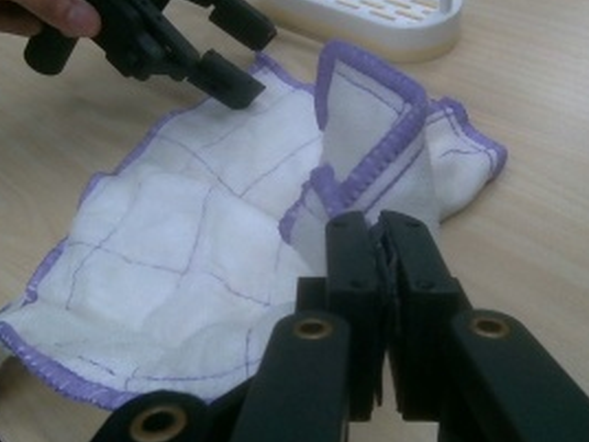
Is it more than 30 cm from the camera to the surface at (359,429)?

No.

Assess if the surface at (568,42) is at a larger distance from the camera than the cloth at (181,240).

Yes.

